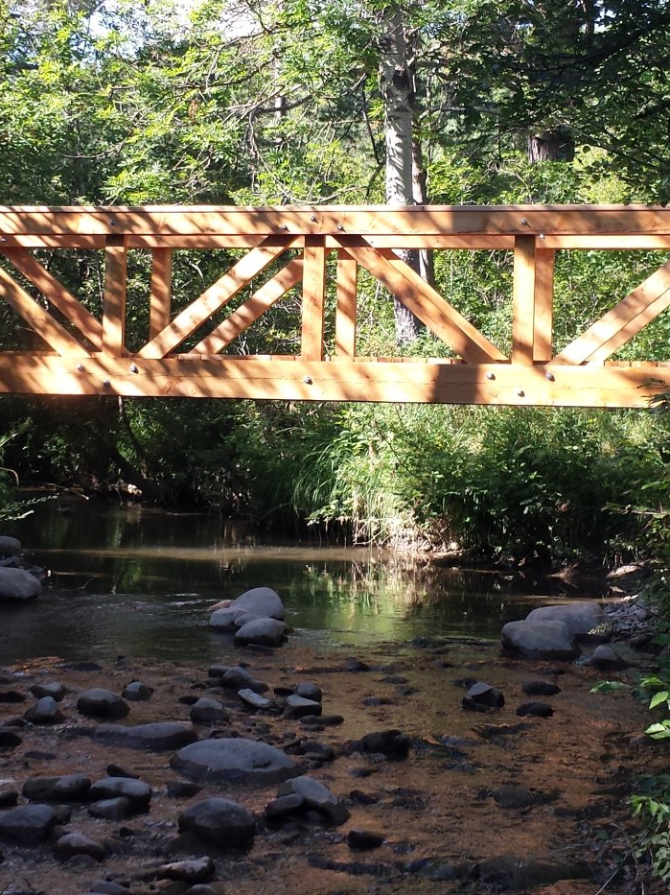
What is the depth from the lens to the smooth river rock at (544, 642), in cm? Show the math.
Opposite edges: (500, 639), (575, 639)
True size parallel to the image plane ≈ 39.5 cm
Size in the image = 575 - 500 = 75 px
Focal length ≈ 1490 px
Distance = focal length · true size / size in the image = 1490 · 39.5 / 75 = 784.7 cm
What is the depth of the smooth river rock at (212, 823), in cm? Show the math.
Opposite edges: (178, 818), (257, 828)
True size parallel to the image plane ≈ 26.2 cm
Size in the image = √((257 - 178)² + (828 - 818)²) = 80 px
Distance = focal length · true size / size in the image = 1490 · 26.2 / 80 = 488.0 cm
